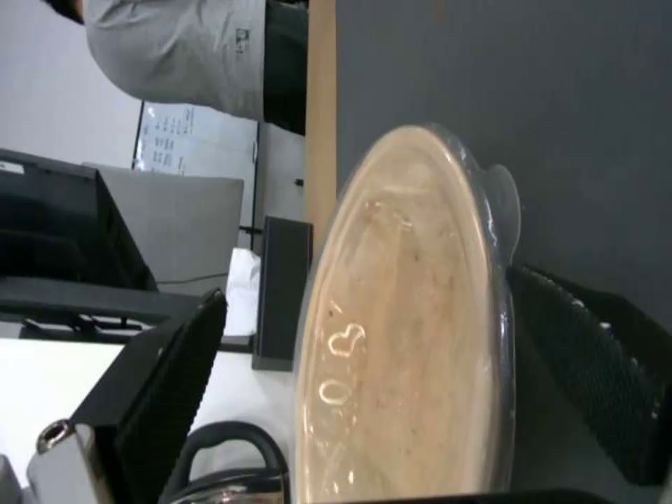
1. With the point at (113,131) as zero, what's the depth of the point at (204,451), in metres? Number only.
-2.03
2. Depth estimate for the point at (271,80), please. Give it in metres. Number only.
1.22
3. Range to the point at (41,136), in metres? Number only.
2.45
